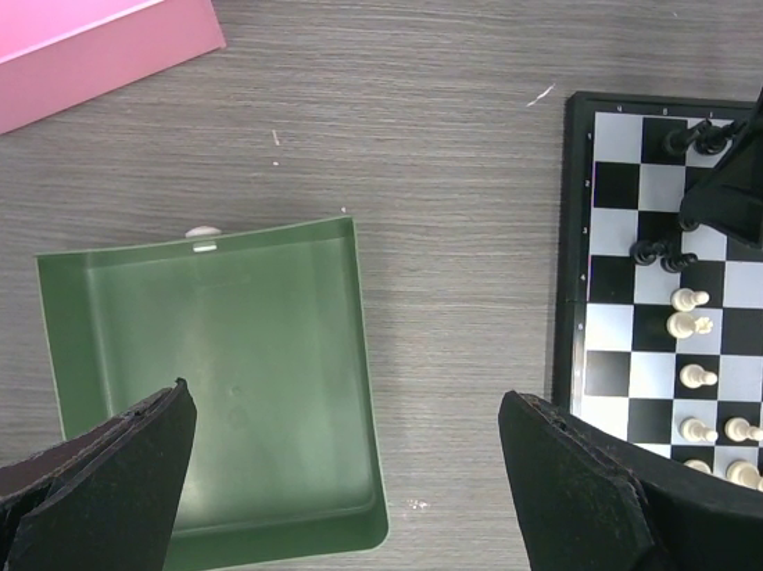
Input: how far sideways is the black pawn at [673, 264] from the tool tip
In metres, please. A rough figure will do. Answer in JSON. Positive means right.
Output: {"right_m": 0.21}
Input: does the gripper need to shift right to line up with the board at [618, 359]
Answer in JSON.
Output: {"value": true}
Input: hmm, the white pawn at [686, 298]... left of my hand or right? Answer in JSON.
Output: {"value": "right"}
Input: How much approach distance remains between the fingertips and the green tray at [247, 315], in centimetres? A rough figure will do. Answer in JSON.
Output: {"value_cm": 17}
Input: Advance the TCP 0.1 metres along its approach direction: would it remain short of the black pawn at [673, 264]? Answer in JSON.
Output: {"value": true}
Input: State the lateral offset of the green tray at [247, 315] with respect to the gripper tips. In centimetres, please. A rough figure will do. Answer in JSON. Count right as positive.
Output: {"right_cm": -7}
